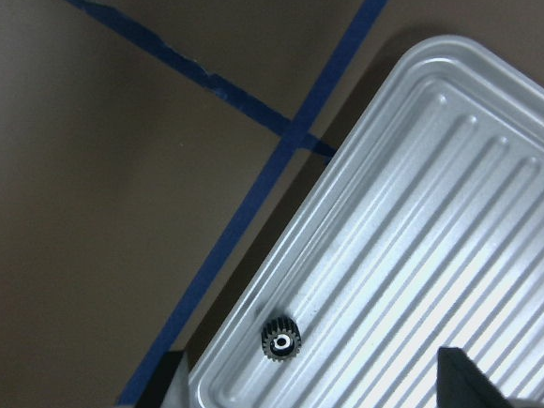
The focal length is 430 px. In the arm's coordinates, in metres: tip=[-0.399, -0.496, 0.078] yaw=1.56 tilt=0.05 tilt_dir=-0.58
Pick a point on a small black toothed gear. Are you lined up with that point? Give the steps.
Small black toothed gear: pixel (280, 335)
Where the gripper would land: (304, 289)
Offset right in the picture ≈ -0.013 m
Offset up in the picture ≈ -0.023 m
Picture right, in the arm's axes = (cos(yaw), sin(yaw)) = (cos(1.56), sin(1.56)) = (0.011, 1.000)
Picture up, in the arm's axes = (-sin(yaw), cos(yaw)) = (-1.000, 0.011)
Move = offset right · picture right + offset up · picture up = -0.013 · (0.011, 1.000) + (-0.023) · (-1.000, 0.011) = (0.023, -0.013) m
New position = tip + move = (-0.399, -0.496) + (0.023, -0.013) = (-0.376, -0.509) m
Distance to move = √(0.023² + (-0.013)²) = 0.026 m
Lined up (within 0.02 m)? 0.026 ≥ 0.02, so no
